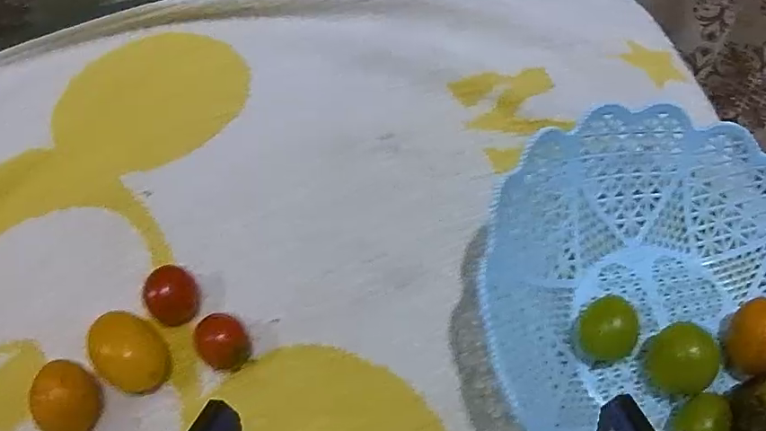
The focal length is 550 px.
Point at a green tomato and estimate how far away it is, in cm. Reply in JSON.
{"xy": [606, 331], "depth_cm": 23.1}
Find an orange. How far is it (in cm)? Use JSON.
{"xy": [761, 331], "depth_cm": 22.7}
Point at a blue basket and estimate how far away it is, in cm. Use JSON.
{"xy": [676, 218], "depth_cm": 28.2}
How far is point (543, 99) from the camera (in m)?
0.319
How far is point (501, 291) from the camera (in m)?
0.220
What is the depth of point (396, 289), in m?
0.270
